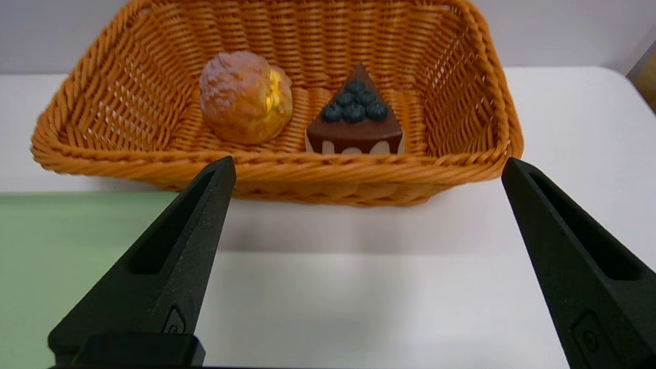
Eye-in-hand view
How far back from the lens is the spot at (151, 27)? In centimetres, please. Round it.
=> ~31 cm.
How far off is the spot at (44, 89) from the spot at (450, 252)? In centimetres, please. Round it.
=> ~45 cm.
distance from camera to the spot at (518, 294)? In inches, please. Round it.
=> ~9 in.
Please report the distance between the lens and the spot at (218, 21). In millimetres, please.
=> ~323 mm.
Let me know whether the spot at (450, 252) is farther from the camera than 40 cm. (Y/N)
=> N.
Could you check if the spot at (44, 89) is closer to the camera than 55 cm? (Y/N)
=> Y.
